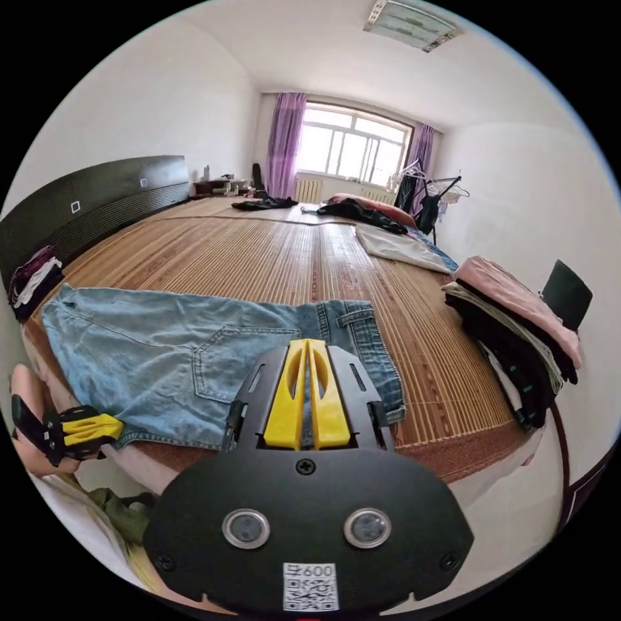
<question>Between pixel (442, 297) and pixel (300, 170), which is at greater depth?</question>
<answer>Pixel (300, 170)</answer>
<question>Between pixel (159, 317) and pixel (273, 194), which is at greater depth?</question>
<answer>Pixel (273, 194)</answer>
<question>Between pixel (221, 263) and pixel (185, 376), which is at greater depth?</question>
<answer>Pixel (221, 263)</answer>
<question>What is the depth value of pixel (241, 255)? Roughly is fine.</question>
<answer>31 inches</answer>
